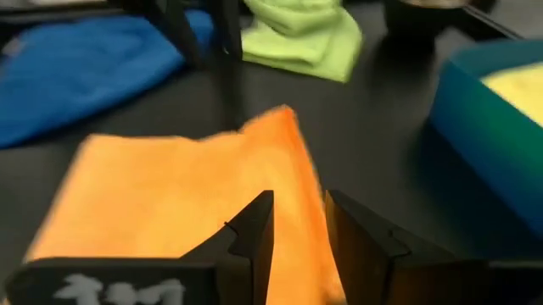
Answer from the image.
forward gap from fingertips along the approach axis to the orange cloth near (153,187): 9.9 cm
the lime green towel near (302,38) forward distance from tips along the approach axis: 30.6 cm
TCP lateral offset to the lime green towel near (302,38): 2.9 cm to the right
